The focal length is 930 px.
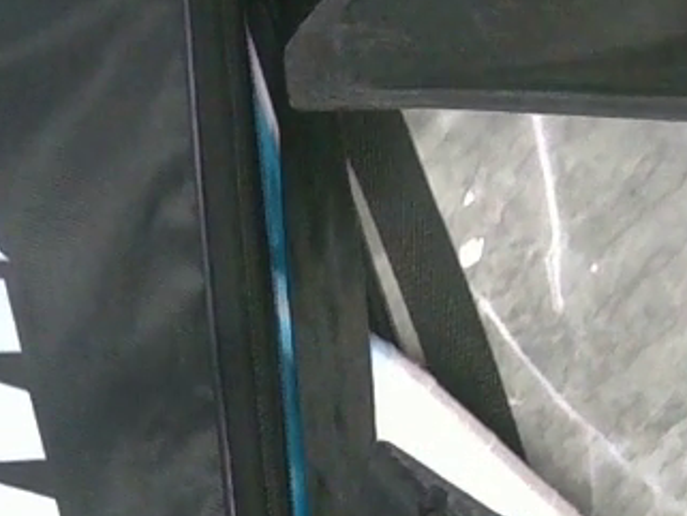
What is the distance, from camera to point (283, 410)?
0.230m

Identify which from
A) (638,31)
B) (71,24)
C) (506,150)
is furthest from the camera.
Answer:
(506,150)

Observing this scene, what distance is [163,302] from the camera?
203mm

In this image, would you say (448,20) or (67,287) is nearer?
(448,20)

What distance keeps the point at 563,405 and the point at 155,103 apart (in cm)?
15.9

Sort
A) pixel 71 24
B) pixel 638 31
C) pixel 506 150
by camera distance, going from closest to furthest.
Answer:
pixel 638 31
pixel 71 24
pixel 506 150

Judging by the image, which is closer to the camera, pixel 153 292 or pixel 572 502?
pixel 153 292

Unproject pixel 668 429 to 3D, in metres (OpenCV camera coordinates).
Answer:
(0.097, 0.053, 0.299)

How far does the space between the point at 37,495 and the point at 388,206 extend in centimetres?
12.5

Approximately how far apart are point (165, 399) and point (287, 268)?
0.051 metres

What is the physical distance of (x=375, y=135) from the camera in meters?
0.265

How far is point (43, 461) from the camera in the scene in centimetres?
20.6

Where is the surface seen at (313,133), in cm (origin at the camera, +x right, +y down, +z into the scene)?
(-0.9, -3.3, 25.4)

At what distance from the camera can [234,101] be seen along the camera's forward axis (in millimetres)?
201

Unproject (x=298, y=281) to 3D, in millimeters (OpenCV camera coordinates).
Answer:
(-12, 6, 241)

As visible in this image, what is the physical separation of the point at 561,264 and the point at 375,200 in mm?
59

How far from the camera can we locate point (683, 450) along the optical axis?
0.301 meters

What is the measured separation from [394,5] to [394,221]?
10.7 cm

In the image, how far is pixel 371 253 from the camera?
0.268 m

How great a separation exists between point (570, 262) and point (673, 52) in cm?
13.7

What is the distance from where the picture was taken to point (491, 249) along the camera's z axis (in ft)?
0.913

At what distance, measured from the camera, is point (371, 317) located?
0.269 metres

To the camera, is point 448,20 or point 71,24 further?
point 71,24
